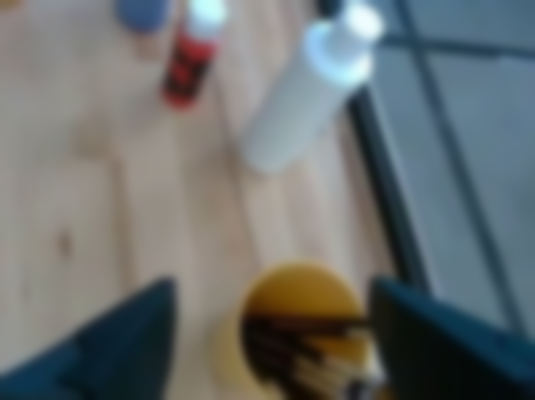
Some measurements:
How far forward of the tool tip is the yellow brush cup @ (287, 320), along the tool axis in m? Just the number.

0.155

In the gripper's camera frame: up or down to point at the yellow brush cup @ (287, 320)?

down

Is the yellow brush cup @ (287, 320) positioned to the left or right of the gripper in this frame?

right

